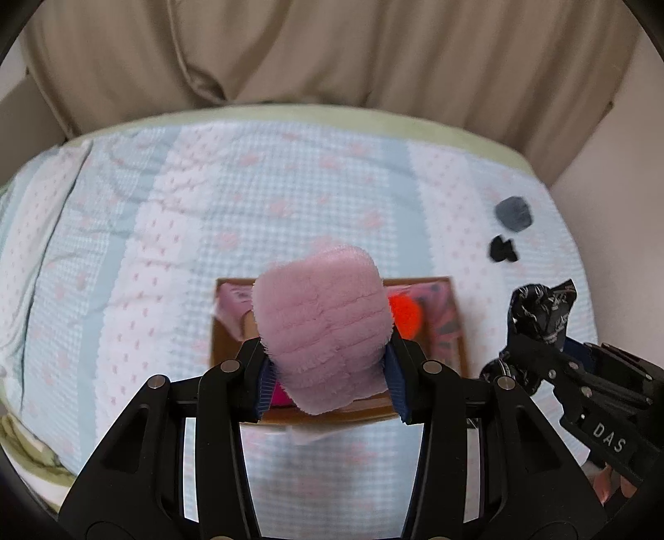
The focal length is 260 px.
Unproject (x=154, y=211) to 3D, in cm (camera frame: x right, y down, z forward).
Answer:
(-37.2, -9.1, 43.4)

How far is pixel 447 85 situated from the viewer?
588 millimetres

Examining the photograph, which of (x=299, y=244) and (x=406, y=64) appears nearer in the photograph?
(x=299, y=244)

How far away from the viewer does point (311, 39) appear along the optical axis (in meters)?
0.472

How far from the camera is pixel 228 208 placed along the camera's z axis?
0.457 metres

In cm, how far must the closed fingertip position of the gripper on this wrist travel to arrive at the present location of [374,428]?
29.6

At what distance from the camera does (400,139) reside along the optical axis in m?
0.591

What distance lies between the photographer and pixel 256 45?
0.464m

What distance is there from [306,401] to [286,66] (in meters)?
0.727

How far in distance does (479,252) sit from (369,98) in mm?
579

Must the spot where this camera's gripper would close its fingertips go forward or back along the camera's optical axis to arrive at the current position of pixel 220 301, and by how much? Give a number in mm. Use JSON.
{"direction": "forward", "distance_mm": 159}

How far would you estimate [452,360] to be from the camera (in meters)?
0.303

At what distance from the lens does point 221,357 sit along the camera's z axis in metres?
0.270

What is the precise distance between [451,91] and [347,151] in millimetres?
425

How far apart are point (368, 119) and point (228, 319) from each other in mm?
603

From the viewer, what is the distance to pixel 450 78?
1.859 feet

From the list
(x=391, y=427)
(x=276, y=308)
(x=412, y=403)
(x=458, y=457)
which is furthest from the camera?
(x=391, y=427)

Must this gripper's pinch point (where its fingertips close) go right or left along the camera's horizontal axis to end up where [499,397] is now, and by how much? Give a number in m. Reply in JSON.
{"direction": "right", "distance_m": 0.050}

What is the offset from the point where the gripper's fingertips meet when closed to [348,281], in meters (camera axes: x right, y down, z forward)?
(0.006, -0.025, -0.036)

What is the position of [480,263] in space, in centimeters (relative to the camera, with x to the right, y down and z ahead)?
(30.2, 1.7, 46.1)

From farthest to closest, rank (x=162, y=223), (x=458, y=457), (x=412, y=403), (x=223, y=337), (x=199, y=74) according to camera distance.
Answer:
(x=199, y=74)
(x=162, y=223)
(x=223, y=337)
(x=412, y=403)
(x=458, y=457)

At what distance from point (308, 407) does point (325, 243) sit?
1.164 ft

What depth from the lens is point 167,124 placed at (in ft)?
1.882

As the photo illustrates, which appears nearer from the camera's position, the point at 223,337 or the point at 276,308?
the point at 276,308

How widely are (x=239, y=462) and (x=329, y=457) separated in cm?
34.9

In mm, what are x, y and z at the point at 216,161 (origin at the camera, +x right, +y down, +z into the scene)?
(-260, -208, 504)

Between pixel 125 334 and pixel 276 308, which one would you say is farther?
pixel 125 334
